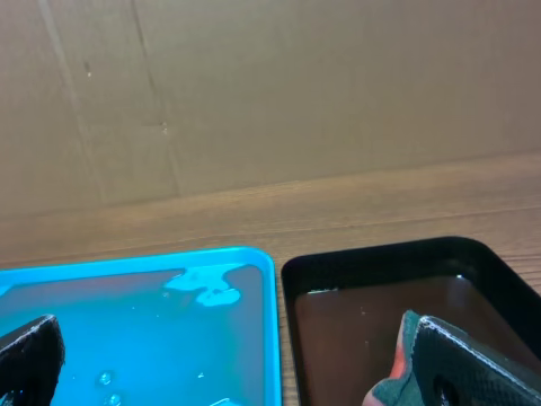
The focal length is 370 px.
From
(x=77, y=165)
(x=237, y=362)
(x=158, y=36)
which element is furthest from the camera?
(x=77, y=165)

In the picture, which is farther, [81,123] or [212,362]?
[81,123]

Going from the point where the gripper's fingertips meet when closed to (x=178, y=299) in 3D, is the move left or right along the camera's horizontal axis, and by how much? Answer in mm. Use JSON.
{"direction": "left", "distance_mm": 90}

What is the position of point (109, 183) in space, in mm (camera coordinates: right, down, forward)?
(-289, -35, 633)

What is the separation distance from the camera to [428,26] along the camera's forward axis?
53.9 centimetres

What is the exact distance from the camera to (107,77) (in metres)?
0.556

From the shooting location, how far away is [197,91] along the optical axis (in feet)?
1.869

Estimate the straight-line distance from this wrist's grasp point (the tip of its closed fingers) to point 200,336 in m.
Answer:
0.263

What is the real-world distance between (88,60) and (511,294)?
0.611 meters

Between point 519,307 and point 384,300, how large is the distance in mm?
101

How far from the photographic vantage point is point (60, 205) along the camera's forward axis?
0.650 m

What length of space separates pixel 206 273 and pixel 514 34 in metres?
0.542

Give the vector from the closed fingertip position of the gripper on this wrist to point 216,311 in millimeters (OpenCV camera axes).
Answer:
(-45, 74, 268)

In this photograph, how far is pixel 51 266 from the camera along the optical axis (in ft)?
1.461

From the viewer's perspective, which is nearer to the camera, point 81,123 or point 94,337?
point 94,337

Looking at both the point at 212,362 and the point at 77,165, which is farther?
the point at 77,165

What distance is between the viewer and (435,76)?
56.9 centimetres

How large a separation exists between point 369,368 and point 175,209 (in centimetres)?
40.2

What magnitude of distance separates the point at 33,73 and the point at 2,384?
0.634 m

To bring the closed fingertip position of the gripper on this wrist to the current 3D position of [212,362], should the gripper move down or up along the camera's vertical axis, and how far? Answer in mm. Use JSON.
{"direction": "down", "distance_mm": 101}

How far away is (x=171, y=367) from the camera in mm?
306

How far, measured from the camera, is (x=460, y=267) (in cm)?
37.2

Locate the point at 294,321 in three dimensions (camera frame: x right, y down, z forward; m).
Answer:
(0.021, 0.109, 0.340)

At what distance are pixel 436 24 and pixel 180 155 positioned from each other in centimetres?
43.0

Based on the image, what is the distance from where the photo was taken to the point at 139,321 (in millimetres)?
360

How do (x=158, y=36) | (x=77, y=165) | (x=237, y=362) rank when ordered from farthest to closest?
(x=77, y=165)
(x=158, y=36)
(x=237, y=362)

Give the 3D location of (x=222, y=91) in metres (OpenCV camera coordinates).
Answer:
(-0.076, -0.175, 0.571)
